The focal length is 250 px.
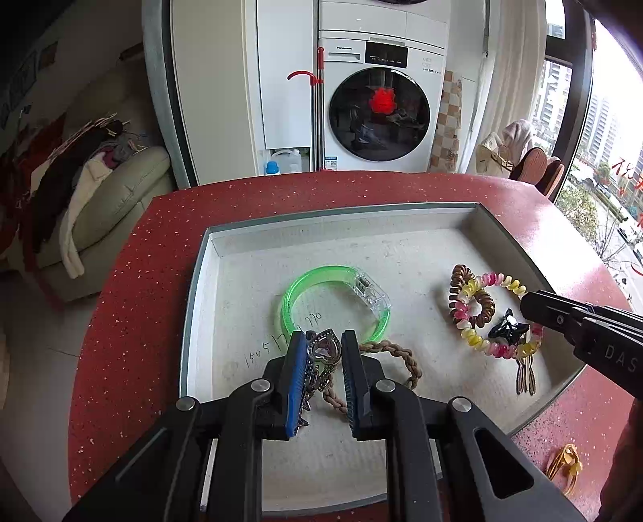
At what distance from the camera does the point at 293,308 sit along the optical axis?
0.182 meters

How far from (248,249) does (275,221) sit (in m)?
0.038

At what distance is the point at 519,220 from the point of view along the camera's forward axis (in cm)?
28.5

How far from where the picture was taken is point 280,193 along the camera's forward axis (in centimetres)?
30.4

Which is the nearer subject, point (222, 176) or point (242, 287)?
point (242, 287)

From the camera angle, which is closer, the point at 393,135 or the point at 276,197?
the point at 276,197

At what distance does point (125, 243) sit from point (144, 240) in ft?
0.106

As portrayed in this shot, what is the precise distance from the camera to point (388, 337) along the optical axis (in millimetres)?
166

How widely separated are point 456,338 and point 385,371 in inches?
2.46

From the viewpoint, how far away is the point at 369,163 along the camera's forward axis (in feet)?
3.789

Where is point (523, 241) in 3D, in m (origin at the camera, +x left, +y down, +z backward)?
(-0.267, -0.044, -0.251)

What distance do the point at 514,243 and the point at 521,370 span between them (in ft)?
0.413

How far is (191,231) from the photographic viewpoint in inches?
10.13

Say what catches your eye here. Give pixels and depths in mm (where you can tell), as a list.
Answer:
- braided brown bracelet (397, 353)
- washing machine (382, 105): 919 mm
- green plastic bangle (321, 276)
- black clip (506, 325): 156 mm
- silver heart pendant chain (323, 349)
- brown spiral hair tie (484, 304)

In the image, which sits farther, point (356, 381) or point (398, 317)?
point (398, 317)

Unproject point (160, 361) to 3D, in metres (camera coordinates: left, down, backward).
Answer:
(0.127, 0.067, -0.154)

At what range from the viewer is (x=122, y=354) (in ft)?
0.500

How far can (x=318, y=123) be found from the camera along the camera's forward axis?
84.6 cm
